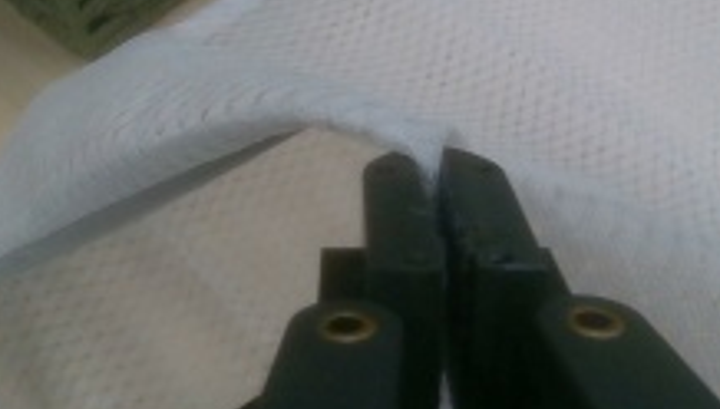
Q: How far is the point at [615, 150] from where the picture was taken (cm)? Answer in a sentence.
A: From the viewpoint of this photo, the point at [615, 150] is 28.3 centimeters away.
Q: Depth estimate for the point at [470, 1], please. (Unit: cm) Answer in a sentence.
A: The z-distance from the camera to the point at [470, 1] is 31.8 centimeters.
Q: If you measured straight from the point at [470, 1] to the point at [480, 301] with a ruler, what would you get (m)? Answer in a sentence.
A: distance from the point at [470, 1] to the point at [480, 301] is roughly 0.263 meters
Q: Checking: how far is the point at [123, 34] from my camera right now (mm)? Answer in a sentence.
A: The depth of the point at [123, 34] is 298 millimeters.
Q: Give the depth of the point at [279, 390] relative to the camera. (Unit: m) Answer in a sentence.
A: The range from the camera to the point at [279, 390] is 0.062 meters.
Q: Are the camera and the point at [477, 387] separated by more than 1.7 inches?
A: yes
